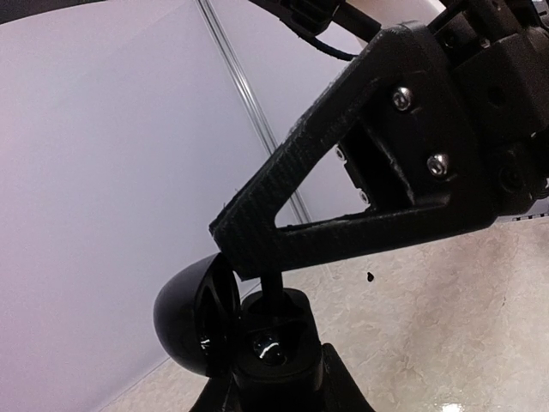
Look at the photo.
Looking at this photo, would you say the point at (483, 239) is nearer to the camera than the point at (103, 126)?
yep
